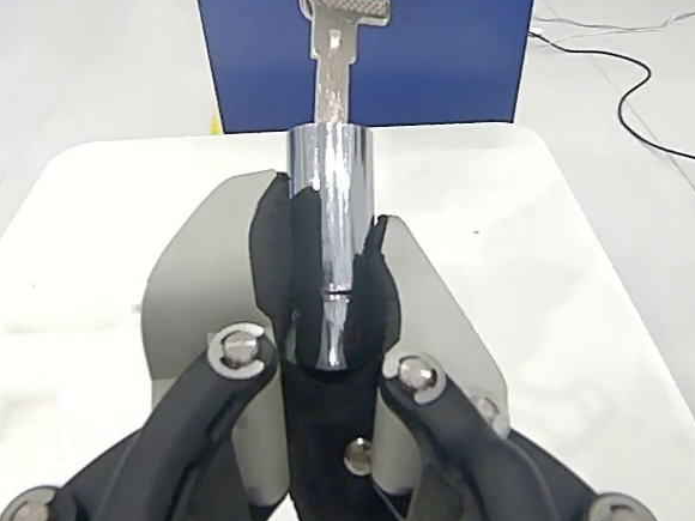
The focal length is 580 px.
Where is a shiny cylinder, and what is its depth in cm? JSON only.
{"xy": [328, 158], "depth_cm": 12.0}
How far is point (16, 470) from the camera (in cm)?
35.5
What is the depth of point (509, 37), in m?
0.70
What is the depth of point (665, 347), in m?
1.14
